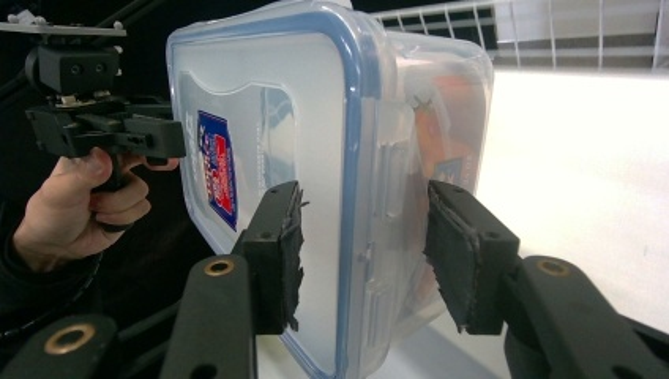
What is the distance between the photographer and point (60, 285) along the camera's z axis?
0.33m

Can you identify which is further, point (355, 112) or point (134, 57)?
point (134, 57)

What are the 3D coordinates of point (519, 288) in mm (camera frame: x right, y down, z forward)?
(36, 19, 66)

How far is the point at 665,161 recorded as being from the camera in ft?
1.09

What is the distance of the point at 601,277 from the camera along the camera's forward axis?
0.30m

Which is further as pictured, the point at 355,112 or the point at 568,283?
the point at 355,112

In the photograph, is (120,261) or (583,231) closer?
(583,231)

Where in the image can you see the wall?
[437,125]

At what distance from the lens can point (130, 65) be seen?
101.0cm

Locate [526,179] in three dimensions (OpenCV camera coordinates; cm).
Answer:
(22.6, -1.2, 40.1)

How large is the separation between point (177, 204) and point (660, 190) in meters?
1.24

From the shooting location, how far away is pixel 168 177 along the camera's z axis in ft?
3.83

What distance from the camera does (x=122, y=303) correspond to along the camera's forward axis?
3.842ft

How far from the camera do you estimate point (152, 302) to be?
1230mm

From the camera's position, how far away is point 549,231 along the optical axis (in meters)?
0.35

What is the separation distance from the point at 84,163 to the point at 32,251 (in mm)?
124

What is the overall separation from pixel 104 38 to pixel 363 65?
0.28m

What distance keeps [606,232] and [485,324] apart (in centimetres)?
33.8
